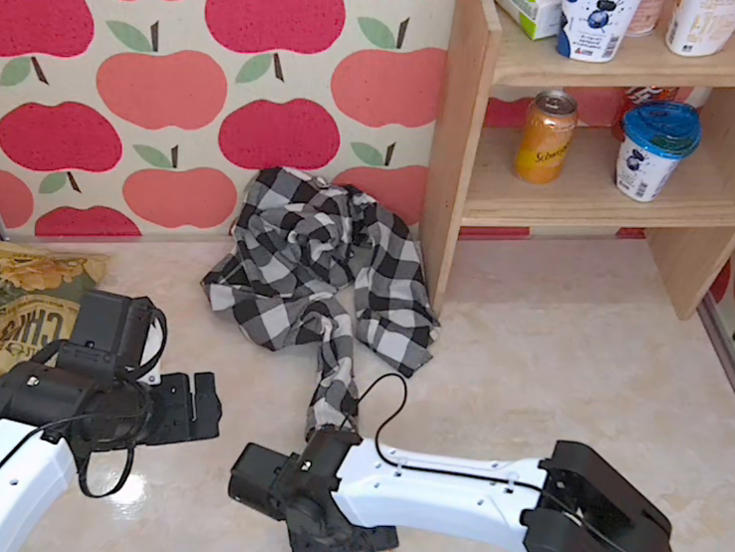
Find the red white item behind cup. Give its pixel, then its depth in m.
(695, 96), 1.060 m
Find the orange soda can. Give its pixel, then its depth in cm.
(548, 124), 93.3 cm
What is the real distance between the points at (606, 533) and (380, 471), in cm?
17.6
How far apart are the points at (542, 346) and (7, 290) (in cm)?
79.9
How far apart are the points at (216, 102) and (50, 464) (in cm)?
70.6
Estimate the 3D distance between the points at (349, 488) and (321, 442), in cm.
6.9
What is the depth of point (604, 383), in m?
1.071
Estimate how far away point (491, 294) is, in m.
1.162
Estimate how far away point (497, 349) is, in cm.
110.1
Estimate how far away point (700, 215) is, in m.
0.971
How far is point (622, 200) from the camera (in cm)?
98.8
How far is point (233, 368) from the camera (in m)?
1.082
